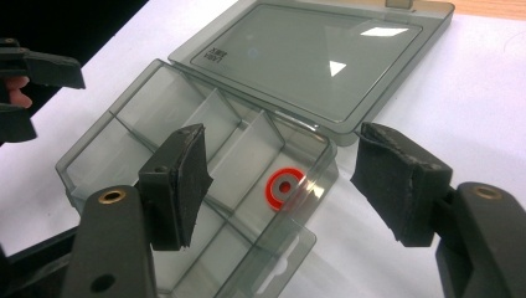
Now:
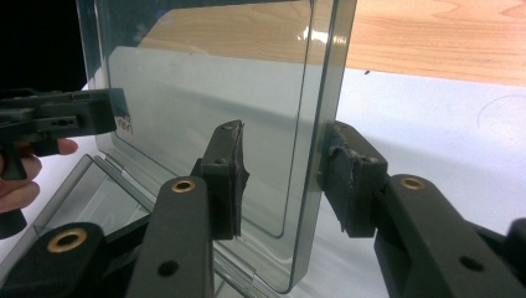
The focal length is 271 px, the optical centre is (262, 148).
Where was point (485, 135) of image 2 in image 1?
[508, 58]
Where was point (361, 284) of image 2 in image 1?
hidden
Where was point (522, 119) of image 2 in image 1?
out of view
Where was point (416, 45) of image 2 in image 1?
out of view
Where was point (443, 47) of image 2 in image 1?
out of view
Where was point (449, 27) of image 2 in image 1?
out of view
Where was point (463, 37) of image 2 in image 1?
out of view
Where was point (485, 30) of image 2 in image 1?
out of view
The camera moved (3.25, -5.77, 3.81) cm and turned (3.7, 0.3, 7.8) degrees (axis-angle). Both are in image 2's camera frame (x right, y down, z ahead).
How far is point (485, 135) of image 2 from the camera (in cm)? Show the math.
Same point in image 1: (508, 58)
Lens distortion: small
Without the rotation = (508, 58) rotated by (-3.7, -0.3, -7.8) degrees = (487, 46)
Shift in y = 46 − 135 = -89 px
Pixels from centre = 46 − 148 = -102 px
Depth = (focal length × move down − pixels from centre × move ahead) ÷ shift = (271 × (-5.77) − (-102) × 3.81) ÷ (-89) = (-1563.67 − (-388.62)) ÷ (-89) = -1175.05 ÷ (-89) = 13.2 cm
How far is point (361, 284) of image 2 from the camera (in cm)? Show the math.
Same point in image 1: hidden, so can't triangulate
Depth by eye ≈ 12.5 cm
